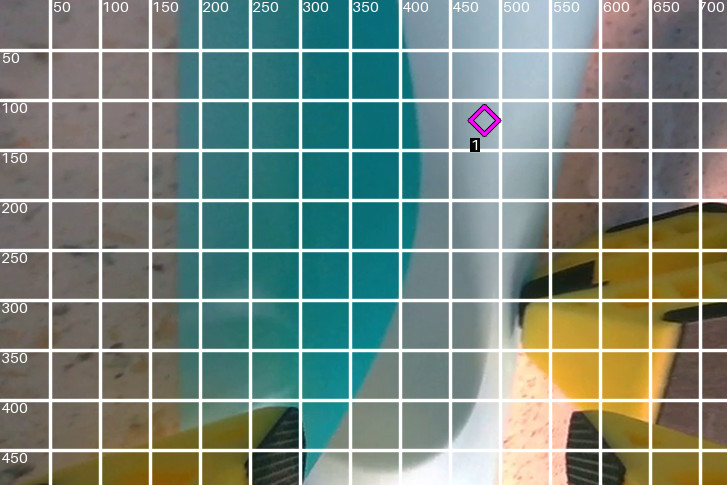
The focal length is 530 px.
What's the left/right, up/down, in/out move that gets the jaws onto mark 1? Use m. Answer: right by 0.010 / up by 0.043 / forward by 0.050
